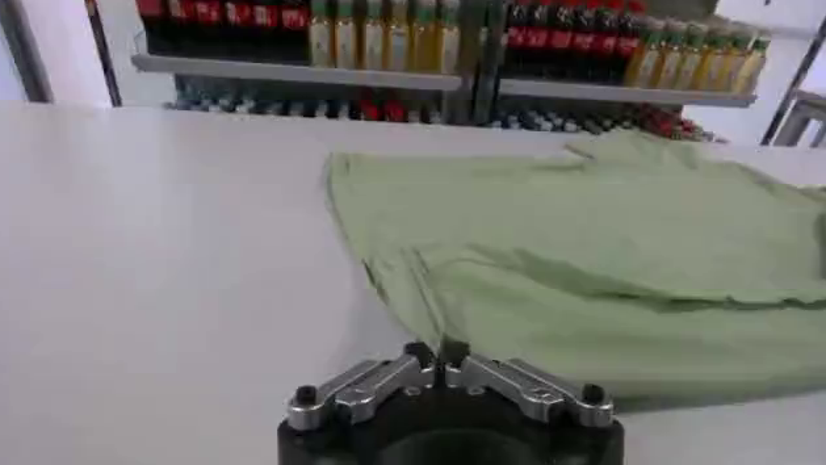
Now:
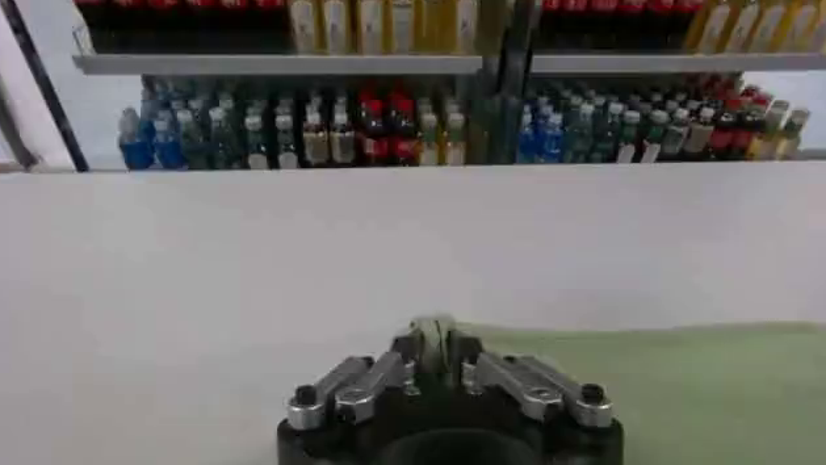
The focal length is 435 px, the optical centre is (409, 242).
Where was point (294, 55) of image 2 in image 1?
[310, 67]
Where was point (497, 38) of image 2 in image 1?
[472, 67]
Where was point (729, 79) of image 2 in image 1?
[666, 113]
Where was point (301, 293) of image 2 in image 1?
[330, 166]
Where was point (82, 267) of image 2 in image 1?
[202, 148]
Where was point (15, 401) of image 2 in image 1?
[188, 189]
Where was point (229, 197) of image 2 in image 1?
[282, 127]
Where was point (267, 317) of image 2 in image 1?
[311, 173]
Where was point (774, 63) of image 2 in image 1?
[695, 99]
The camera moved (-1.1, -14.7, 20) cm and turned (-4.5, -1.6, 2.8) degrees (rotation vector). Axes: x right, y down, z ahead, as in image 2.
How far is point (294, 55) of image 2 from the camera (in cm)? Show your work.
Match in image 1: (310, 67)
Lens distortion: small
With the camera's turn undone = (310, 67) rotated by (4.5, 1.6, -2.8) degrees = (310, 32)
Shift in y = 32 - 55 = -23 px
Pixels from centre = 32 - 242 = -210 px
Depth = (focal length * move down - pixels from centre * move ahead) / shift = (435 * (-14.7) - (-210) * 20) / (-23) = (-6394.5 - (-4200)) / (-23) = -2194.5 / (-23) = 95.4 cm
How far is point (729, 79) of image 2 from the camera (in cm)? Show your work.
Match in image 1: (666, 113)
Lens distortion: small
With the camera's turn undone = (666, 113) rotated by (4.5, 1.6, -2.8) degrees = (683, 59)
Shift in x = 683 - 729 = -46 px
Pixels from centre = 683 - 409 = 274 px
Depth = (focal length * move right - pixels from centre * move ahead) / shift = (435 * (-1.1) - 274 * 20) / (-46) = (-478.5 - 5480) / (-46) = -5958.5 / (-46) = 129.5 cm
